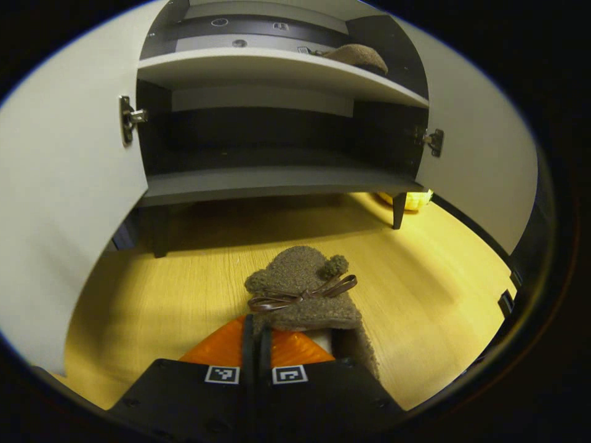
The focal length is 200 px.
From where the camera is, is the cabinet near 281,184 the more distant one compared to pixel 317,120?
no
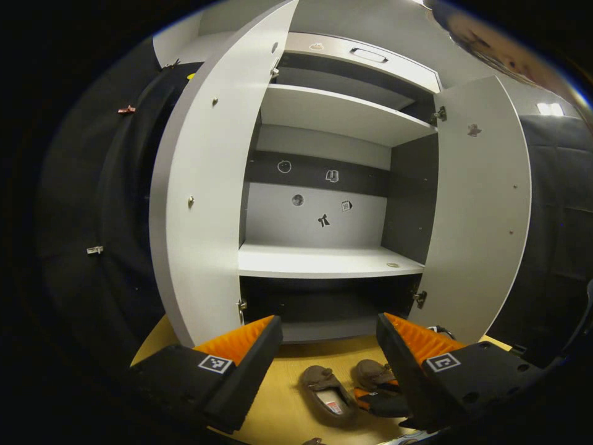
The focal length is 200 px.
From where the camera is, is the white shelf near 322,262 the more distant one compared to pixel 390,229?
no
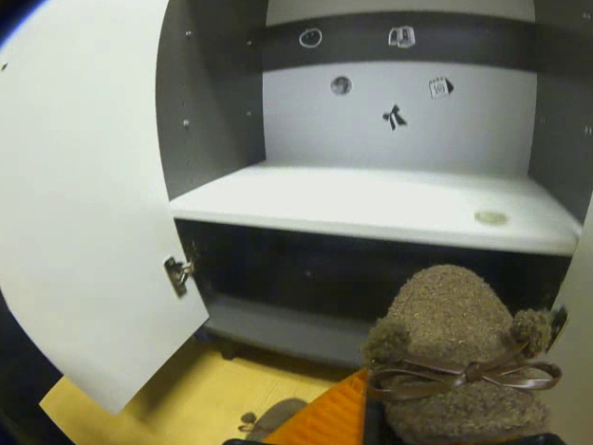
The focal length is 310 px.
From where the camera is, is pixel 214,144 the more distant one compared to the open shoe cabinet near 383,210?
yes
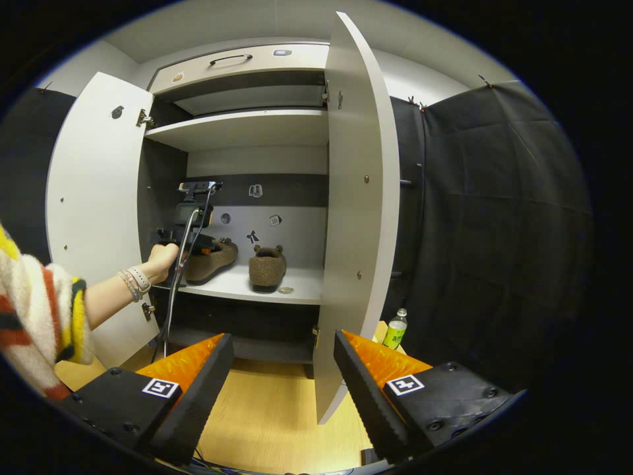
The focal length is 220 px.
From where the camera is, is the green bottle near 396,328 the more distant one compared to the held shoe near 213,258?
yes
